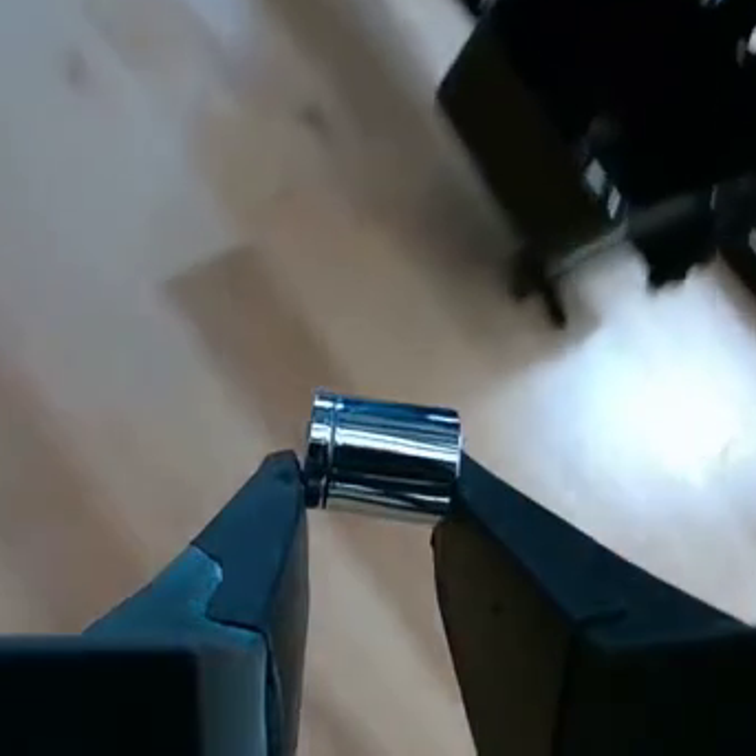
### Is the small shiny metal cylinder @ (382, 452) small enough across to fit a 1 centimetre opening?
No

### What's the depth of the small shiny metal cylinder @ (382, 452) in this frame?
Looks like 9 centimetres.

